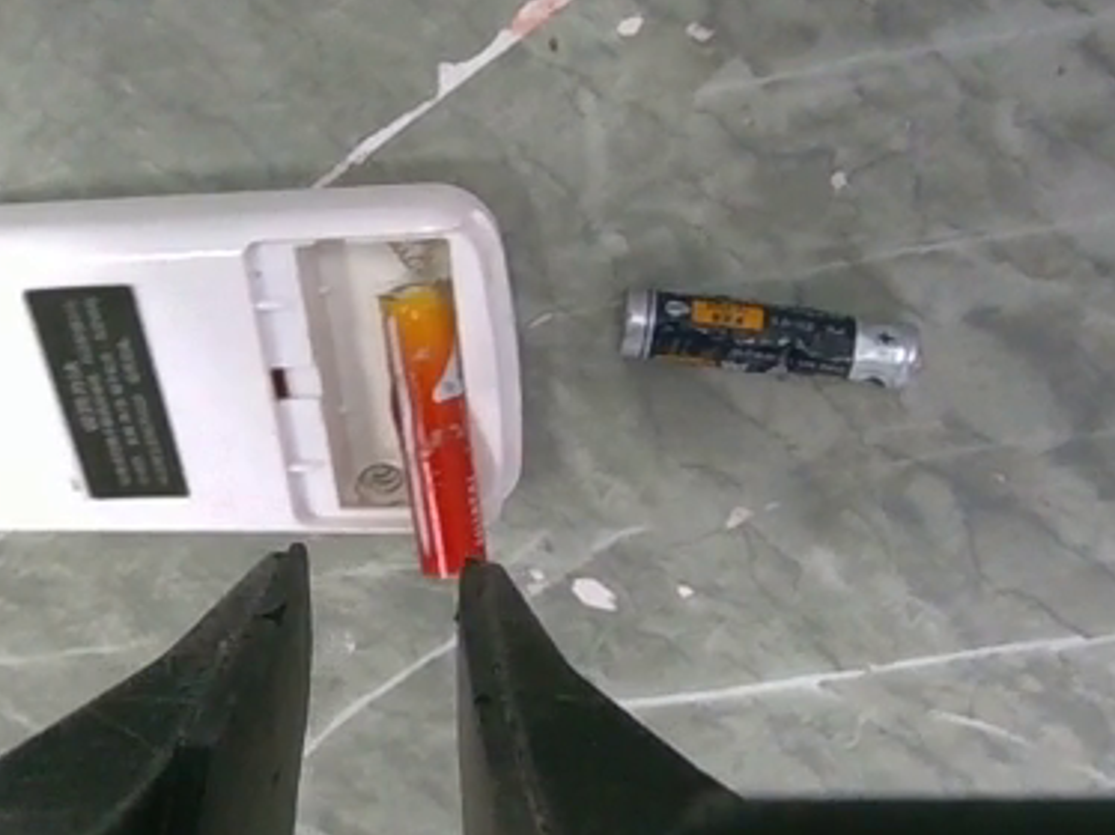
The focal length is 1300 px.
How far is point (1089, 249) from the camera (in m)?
0.18
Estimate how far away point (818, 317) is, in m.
0.18
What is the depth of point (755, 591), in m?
0.22
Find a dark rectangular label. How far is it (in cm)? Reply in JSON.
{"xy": [93, 341], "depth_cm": 19.0}
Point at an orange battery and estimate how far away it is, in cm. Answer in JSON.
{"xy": [427, 392], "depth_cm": 18.6}
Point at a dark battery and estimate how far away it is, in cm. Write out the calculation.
Pixel: (743, 335)
Edge pixels: (625, 321), (918, 357)
Apparent size = sqrt((918 - 625)**2 + (357 - 321)**2) = 295 px
True size ~ 4.1 cm
Depth = focal length * true size / apparent size = 1300 * 4.1 / 295 = 18.1 cm
